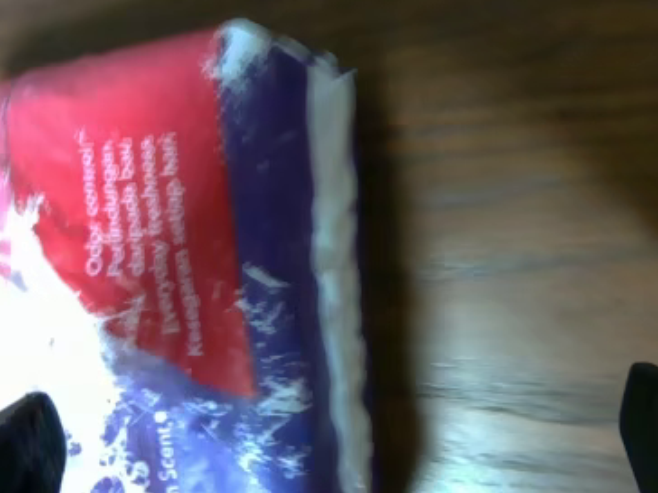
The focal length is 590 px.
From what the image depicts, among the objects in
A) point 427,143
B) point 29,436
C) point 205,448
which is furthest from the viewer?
point 427,143

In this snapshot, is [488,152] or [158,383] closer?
[158,383]

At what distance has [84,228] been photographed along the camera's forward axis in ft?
0.34

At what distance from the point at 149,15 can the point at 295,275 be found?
91mm

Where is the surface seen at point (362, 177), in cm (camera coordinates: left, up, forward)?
(-0.8, 1.6, 13.9)

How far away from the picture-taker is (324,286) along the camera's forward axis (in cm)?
10.9

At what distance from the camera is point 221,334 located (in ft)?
0.34

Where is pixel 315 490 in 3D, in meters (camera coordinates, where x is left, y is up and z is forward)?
(0.003, -0.045, 0.110)

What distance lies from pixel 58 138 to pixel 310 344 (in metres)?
0.06

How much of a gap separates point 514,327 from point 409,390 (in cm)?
3.0

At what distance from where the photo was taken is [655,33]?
11.3 cm

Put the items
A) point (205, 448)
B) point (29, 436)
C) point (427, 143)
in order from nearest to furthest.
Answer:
point (29, 436)
point (205, 448)
point (427, 143)

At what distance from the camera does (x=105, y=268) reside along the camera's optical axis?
10.5 cm

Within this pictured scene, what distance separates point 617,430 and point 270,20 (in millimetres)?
123

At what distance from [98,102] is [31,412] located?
2.03 inches

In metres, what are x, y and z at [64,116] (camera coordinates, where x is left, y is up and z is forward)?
(0.047, 0.023, 0.102)

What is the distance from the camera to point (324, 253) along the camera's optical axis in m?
0.11

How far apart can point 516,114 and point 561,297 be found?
41mm

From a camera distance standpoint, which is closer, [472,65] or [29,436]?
[29,436]

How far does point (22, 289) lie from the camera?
0.366ft

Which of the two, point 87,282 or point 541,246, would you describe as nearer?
point 87,282

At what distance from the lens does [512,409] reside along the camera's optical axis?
0.14 m

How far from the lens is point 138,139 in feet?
0.32
